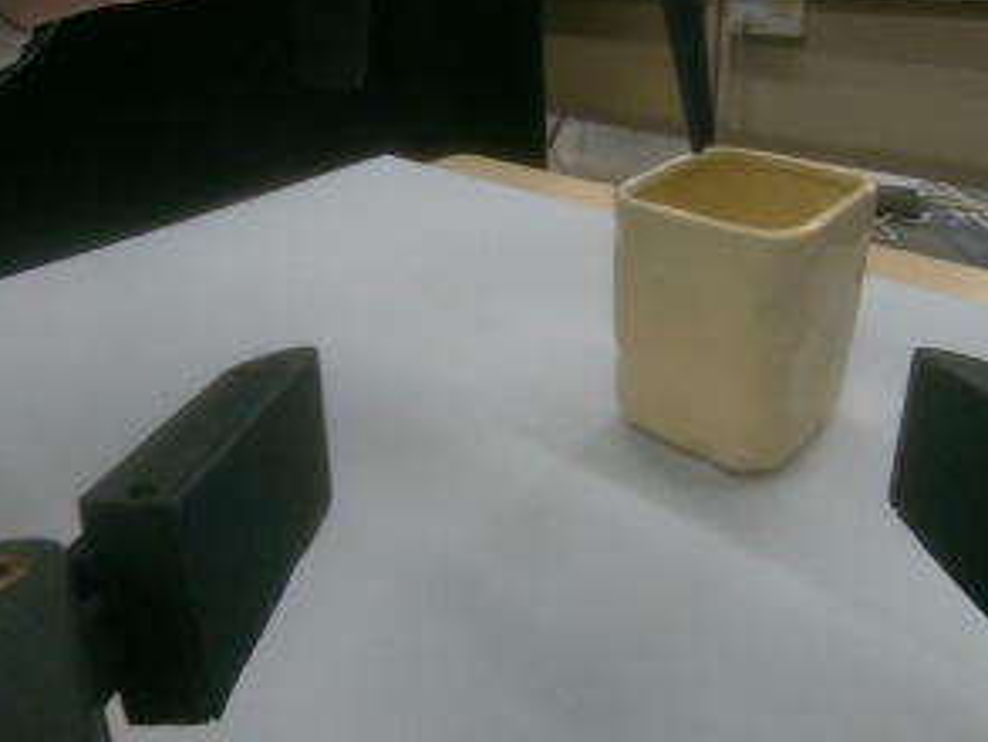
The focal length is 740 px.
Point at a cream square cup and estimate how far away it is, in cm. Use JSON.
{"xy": [753, 264], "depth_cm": 24.8}
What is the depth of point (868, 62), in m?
1.361
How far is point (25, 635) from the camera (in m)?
0.051
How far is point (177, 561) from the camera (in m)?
0.064
